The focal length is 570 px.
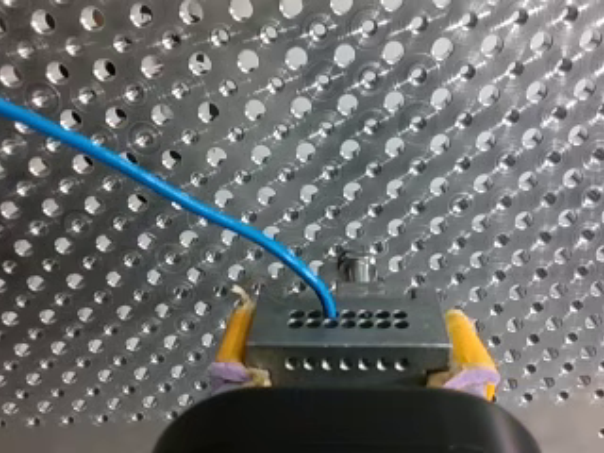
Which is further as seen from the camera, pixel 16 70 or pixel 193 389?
pixel 193 389

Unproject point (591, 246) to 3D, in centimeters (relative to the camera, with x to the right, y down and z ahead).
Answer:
(13.9, 0.9, 26.5)

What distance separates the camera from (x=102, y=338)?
30.6 centimetres

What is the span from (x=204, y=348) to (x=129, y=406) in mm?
62

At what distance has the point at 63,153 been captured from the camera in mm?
263

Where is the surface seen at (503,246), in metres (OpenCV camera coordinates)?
(0.097, 0.010, 0.268)

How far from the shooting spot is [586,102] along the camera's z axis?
0.776 ft

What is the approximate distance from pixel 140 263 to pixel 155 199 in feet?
0.12

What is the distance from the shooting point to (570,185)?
0.25 metres

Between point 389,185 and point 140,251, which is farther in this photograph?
point 140,251

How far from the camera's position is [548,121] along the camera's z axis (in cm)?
24.1

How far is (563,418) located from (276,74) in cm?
24.5

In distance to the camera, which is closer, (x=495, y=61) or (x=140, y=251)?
(x=495, y=61)

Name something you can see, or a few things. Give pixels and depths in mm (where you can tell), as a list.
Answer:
- blue cable (129, 168)
- rigid connector (346, 325): 149 mm

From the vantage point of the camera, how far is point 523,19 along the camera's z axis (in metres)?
0.23

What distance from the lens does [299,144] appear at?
9.99 inches

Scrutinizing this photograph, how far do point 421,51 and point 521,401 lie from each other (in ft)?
0.66

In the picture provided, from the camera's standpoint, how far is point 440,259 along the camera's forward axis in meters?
0.28
